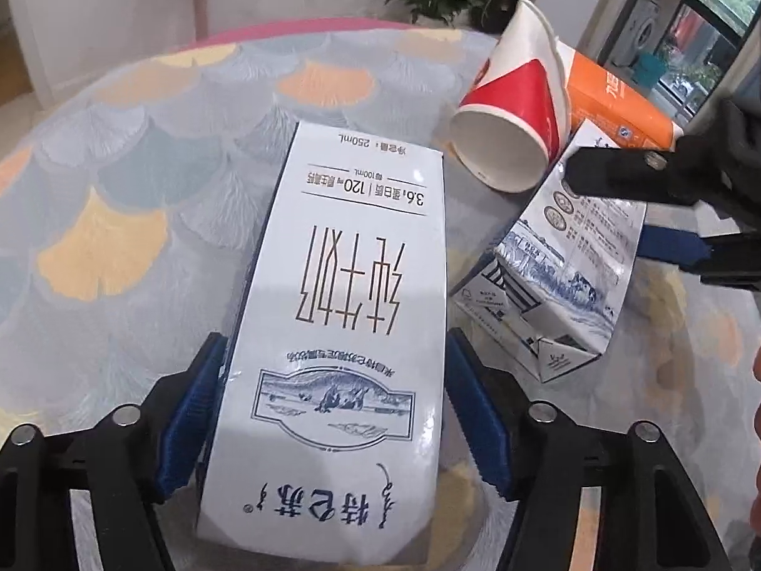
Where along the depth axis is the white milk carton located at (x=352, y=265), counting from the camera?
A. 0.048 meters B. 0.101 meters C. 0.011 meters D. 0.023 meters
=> B
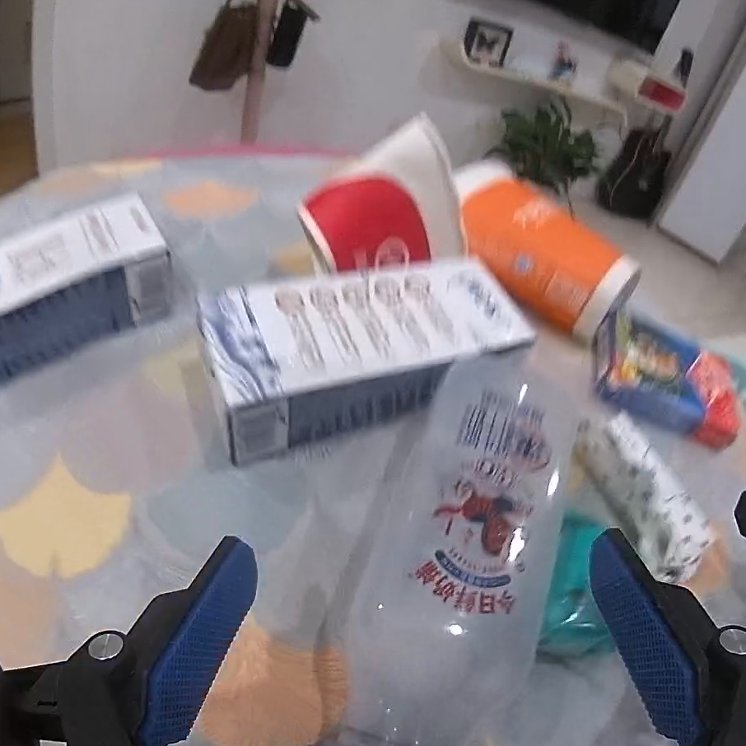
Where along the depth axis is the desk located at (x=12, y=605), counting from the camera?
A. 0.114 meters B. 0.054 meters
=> A
